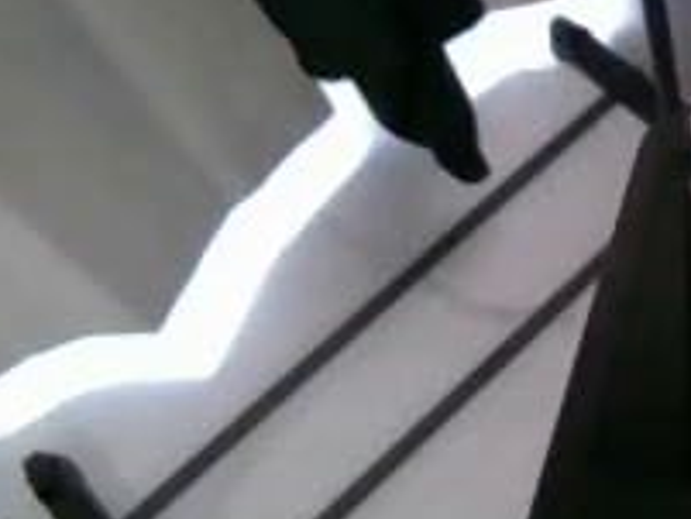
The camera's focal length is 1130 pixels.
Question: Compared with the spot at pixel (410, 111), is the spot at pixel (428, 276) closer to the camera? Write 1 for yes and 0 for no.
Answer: 0

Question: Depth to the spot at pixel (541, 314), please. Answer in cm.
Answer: approx. 111.9 centimeters

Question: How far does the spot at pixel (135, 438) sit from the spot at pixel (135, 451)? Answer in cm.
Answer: approx. 1.4 centimeters

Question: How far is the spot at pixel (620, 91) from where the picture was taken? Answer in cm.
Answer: approx. 120.0 centimeters

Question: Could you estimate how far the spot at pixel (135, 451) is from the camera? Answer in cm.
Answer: approx. 119.1 centimeters

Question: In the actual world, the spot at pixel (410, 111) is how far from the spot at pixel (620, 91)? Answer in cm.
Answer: approx. 51.7 centimeters

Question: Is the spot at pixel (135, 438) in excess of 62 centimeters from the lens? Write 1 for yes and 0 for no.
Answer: 1

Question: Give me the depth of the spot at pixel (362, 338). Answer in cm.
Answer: approx. 117.0 centimeters

